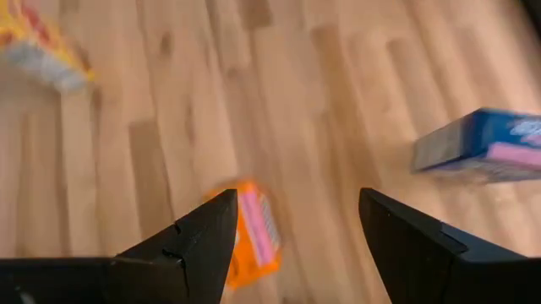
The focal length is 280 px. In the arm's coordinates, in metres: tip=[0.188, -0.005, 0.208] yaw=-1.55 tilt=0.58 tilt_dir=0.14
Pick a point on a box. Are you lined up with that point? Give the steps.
Box: pixel (35, 49)
Where the gripper would land: (300, 208)
Gap right in the picture ≈ -0.282 m
Gap up in the picture ≈ 0.164 m
Picture right, in the arm's axes = (cos(yaw), sin(yaw)) = (cos(-1.55), sin(-1.55)) = (0.021, -1.000)
Picture up, in the arm's axes = (-sin(yaw), cos(yaw)) = (1.000, 0.021)
Move = gap right * picture right + gap up * picture up = -0.282 * (0.021, -1.000) + 0.164 * (1.000, 0.021) = (0.158, 0.285) m
New position = tip + move = (0.188, -0.005) + (0.158, 0.285) = (0.346, 0.280) m
Length of the move = sqrt(0.158^2 + 0.285^2) = 0.326 m
Lined up (within 0.02 m)? 0.326 >= 0.02, so no
